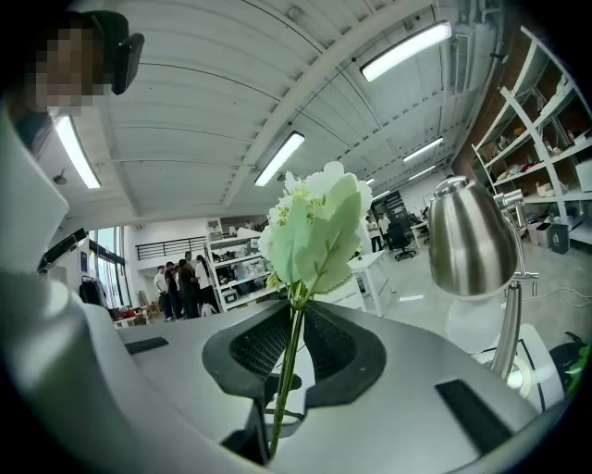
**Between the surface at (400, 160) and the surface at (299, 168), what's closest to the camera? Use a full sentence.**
From the camera's viewpoint, the closer of the surface at (400, 160) and the surface at (299, 168) is the surface at (299, 168).

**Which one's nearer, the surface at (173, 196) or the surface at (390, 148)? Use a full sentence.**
Measured from the camera, the closer of the surface at (173, 196) and the surface at (390, 148) is the surface at (173, 196).

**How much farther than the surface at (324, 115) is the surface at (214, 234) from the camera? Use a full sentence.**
How much farther the surface at (214, 234) is than the surface at (324, 115) from the camera: 93 centimeters.

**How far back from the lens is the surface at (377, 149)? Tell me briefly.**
The surface at (377, 149) is at a depth of 274 centimeters.

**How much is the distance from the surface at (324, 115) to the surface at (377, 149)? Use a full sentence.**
The distance separating the surface at (324, 115) and the surface at (377, 149) is roughly 189 centimeters.

